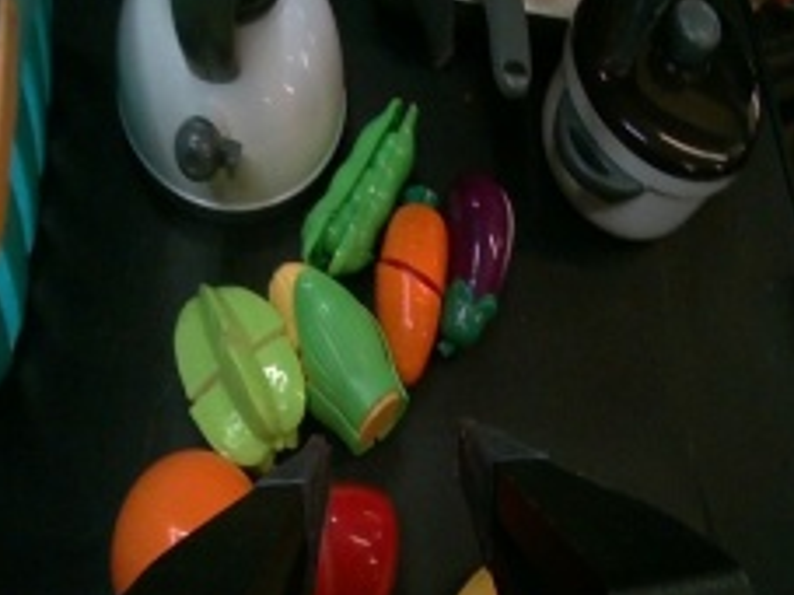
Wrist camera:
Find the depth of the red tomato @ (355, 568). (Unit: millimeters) Around 207 millimeters.
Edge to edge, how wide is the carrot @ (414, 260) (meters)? 0.03 meters, roughly.
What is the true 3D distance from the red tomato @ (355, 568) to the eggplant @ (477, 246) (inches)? Looks like 5 inches.
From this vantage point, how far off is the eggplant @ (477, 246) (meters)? Around 0.28 meters.
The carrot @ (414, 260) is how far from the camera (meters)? Its depth is about 0.26 meters.
